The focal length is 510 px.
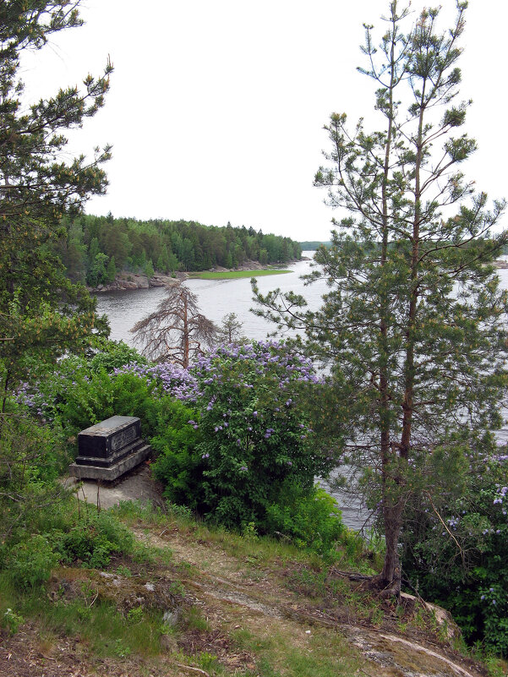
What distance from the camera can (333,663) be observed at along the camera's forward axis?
434cm

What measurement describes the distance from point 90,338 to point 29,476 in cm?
254

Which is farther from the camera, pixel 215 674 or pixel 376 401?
pixel 376 401

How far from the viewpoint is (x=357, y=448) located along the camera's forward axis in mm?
5746

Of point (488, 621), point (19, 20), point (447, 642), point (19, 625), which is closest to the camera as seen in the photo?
point (19, 625)

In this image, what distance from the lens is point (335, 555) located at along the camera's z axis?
7.13 m

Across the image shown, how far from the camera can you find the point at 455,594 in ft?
23.6

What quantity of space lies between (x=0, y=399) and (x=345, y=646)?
438cm

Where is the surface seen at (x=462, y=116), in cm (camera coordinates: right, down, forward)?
(217, -231, 533)

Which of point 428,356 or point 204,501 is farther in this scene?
point 204,501

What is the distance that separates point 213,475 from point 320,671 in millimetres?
3715

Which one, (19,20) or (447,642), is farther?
(447,642)

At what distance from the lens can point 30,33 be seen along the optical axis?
184 inches

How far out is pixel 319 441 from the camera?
554 centimetres

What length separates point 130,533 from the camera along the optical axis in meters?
5.65

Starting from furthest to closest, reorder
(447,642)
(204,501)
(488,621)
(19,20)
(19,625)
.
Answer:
(204,501)
(488,621)
(447,642)
(19,20)
(19,625)

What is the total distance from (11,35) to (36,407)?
22.2 feet

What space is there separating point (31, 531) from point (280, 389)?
10.1ft

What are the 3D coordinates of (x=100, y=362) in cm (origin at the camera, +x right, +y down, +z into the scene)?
(-356, 55, 1187)

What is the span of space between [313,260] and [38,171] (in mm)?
3222

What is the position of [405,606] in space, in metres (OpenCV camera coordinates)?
(1.72, 3.04, 5.82)

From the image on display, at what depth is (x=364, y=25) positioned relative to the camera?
561 cm

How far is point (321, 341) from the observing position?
564 centimetres
